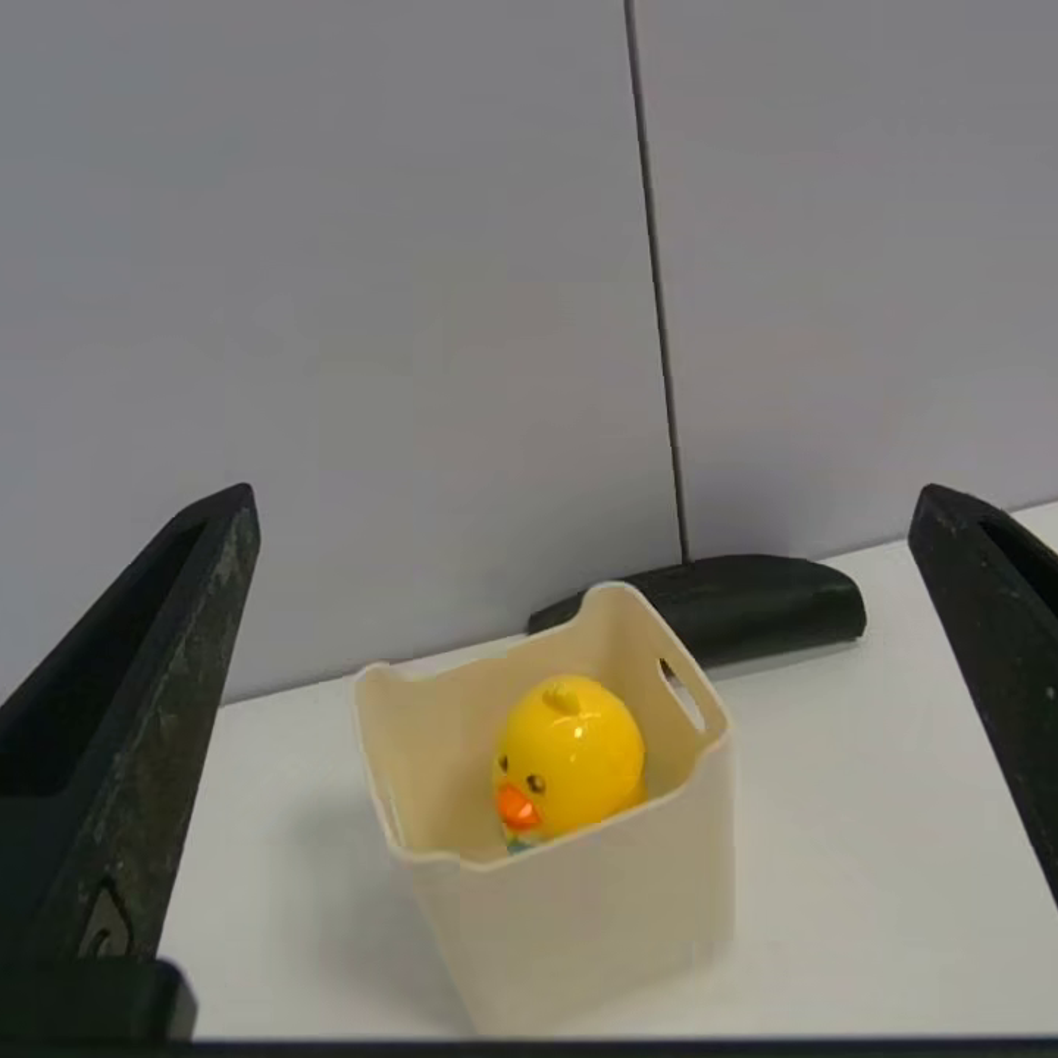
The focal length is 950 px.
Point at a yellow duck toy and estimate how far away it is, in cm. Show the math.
Location: (569, 754)
Endpoints: (493, 779), (638, 728)
Size in the image = sqrt((638 - 493)**2 + (779 - 728)**2) = 154 px
Actual size ~ 5.6 cm
Depth = focal length * actual size / size in the image = 950 * 5.6 / 154 = 34.5 cm
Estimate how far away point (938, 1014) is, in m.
0.339
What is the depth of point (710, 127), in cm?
42.2
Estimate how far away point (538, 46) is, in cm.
39.5
